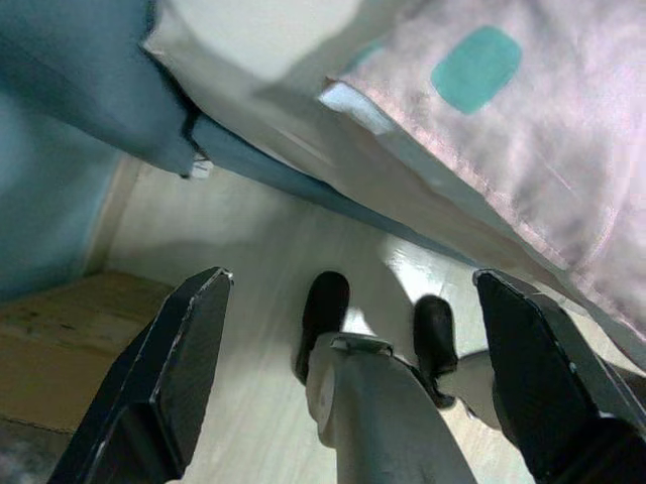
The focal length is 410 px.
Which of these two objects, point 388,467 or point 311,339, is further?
point 311,339

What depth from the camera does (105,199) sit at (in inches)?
23.41

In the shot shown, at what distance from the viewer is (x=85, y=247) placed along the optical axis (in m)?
0.602

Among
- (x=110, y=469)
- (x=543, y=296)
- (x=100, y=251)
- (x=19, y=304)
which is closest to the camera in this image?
(x=110, y=469)

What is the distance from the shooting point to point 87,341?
41.6cm

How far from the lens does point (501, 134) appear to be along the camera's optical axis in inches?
7.44

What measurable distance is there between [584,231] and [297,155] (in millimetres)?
223

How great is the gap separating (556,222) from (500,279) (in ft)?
0.357

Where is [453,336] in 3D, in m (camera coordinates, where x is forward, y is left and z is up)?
(0.656, -0.210, -0.155)

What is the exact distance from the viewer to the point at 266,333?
676 millimetres

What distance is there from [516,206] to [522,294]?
0.116m

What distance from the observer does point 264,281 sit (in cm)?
67.8

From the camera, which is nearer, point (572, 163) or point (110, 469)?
point (110, 469)

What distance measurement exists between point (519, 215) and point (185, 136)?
1.362ft

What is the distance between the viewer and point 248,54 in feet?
0.899

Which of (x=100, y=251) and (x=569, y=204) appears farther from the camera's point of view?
(x=100, y=251)

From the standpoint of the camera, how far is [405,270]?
2.294ft

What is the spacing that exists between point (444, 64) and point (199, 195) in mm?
544

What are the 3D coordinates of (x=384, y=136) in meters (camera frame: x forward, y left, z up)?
(0.210, -0.031, 0.053)

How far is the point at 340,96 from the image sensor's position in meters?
0.208

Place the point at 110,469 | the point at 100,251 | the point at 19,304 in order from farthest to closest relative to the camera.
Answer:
the point at 100,251 > the point at 19,304 > the point at 110,469

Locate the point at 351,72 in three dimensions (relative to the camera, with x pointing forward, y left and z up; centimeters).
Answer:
(20.2, -1.4, 8.3)

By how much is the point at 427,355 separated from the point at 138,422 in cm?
61.2
